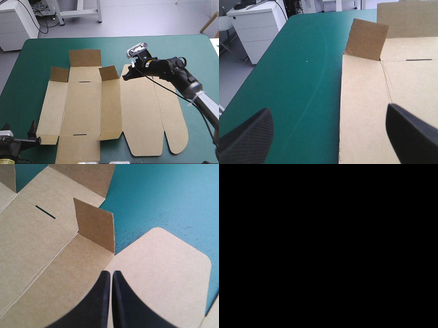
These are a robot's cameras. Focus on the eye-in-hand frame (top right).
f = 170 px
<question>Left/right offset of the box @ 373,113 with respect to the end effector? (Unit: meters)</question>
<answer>right by 0.087 meters</answer>
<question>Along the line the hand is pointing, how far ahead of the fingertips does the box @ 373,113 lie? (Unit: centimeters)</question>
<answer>17.3 centimeters</answer>
